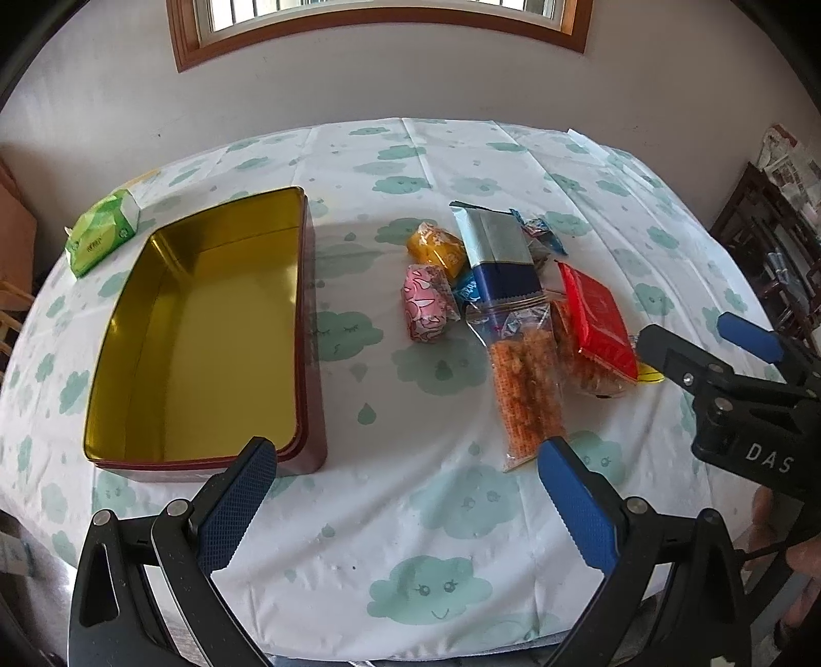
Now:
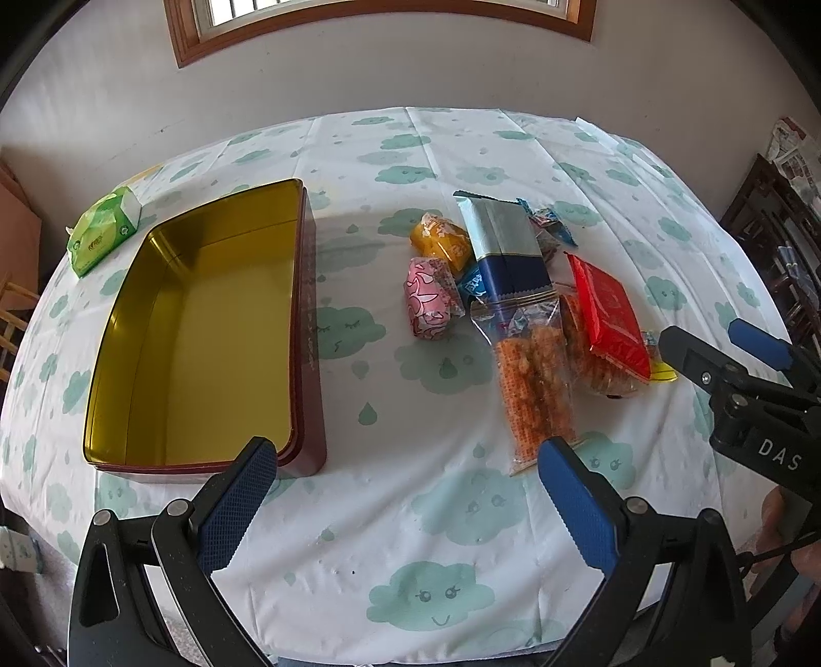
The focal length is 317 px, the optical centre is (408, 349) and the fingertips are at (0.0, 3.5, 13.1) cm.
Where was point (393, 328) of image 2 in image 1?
[391, 332]
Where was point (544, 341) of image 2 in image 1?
[535, 344]
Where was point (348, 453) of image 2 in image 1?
[347, 452]
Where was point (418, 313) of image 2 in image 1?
[416, 317]
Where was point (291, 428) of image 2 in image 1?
[297, 424]
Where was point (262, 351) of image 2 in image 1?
[263, 353]
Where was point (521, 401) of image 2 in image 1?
[514, 399]
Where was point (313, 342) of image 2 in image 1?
[314, 344]
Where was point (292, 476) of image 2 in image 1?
[293, 473]
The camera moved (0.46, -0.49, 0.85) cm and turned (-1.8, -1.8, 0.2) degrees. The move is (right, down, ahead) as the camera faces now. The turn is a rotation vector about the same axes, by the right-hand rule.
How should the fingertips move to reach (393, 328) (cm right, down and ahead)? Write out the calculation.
In image 1: (391, 332)
Lens distortion: small
With the camera's turn undone = (391, 332) rotated by (1.8, 1.8, -0.2) degrees = (401, 322)
Shift in x = 401 - 393 = 8 px, too small to triangulate
Estimated depth ≈ 21.8 cm
Right of the camera = (x - centre x) × depth / focal length = (393 - 408) × 21.8 / 317 = -1.0 cm
Down from the camera = (y - centre y) × depth / focal length = (328 - 349) × 21.8 / 317 = -1.4 cm
From the fingertips = (right, down, depth) - fingertips = (-1.0, -1.4, 21.8) - (0.0, 3.5, 13.1) = (-1.0, -4.9, 8.7) cm
Between the fingers? no
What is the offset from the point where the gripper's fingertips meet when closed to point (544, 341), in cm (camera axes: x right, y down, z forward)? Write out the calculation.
In image 1: (535, 344)
Lens distortion: small
With the camera's turn undone = (535, 344) rotated by (1.8, 1.8, -0.2) degrees = (547, 333)
Shift in y = 333 - 341 = -8 px, too small to triangulate
Estimated depth ≈ 16.4 cm
Right of the camera ≈ 7.5 cm
Down from the camera ≈ -0.4 cm
From the fingertips = (right, down, depth) - fingertips = (7.5, -0.4, 16.4) - (0.0, 3.5, 13.1) = (7.5, -3.9, 3.3) cm
Between the fingers? no
